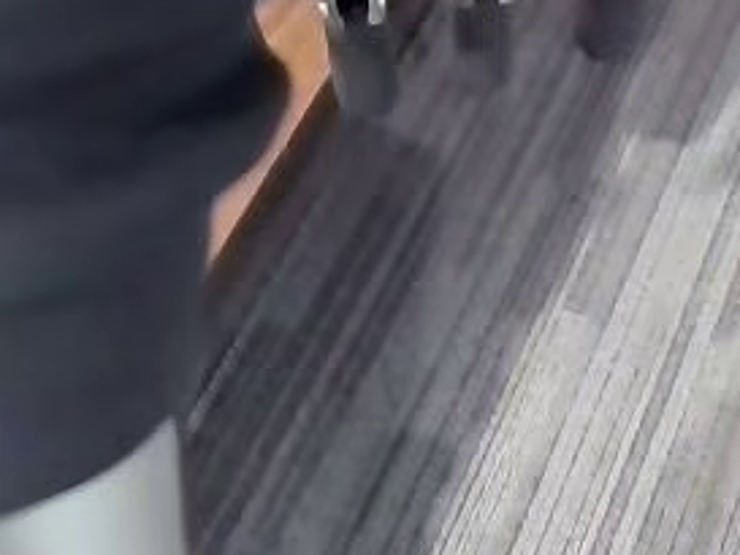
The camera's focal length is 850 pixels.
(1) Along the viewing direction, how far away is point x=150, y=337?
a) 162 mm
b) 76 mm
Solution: b)
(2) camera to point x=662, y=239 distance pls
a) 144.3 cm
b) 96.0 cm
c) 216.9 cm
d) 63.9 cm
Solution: d)
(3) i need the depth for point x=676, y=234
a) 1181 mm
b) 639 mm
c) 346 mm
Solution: b)
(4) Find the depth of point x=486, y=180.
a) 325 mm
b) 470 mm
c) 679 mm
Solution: c)
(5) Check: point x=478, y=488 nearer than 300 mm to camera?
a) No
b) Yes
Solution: a)
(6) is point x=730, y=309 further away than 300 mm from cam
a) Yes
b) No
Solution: a)
